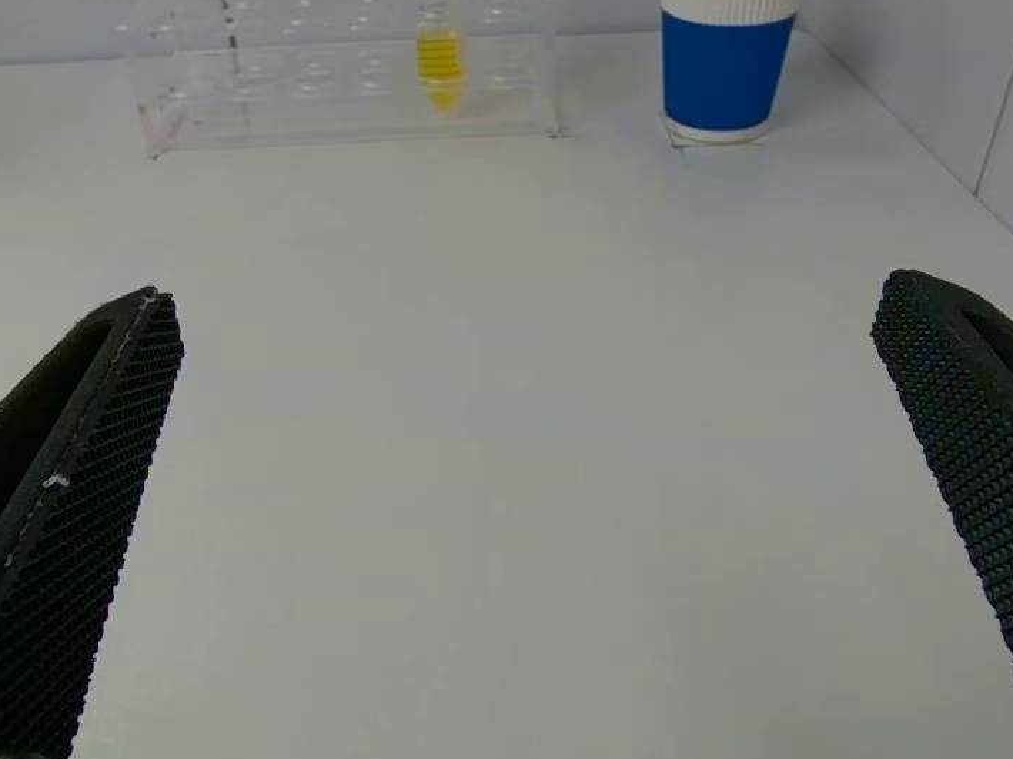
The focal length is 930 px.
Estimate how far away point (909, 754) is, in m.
0.23
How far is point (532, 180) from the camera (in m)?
0.49
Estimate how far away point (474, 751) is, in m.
0.23
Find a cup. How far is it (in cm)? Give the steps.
Position in the image: (725, 2)
Edges: (662, 43), (786, 43)
Size in pixels = 786 - 662 = 124 px
Actual size ≈ 6.3 cm
Distance = focal length * actual size / size in pixels = 930 * 6.3 / 124 = 47.2 cm
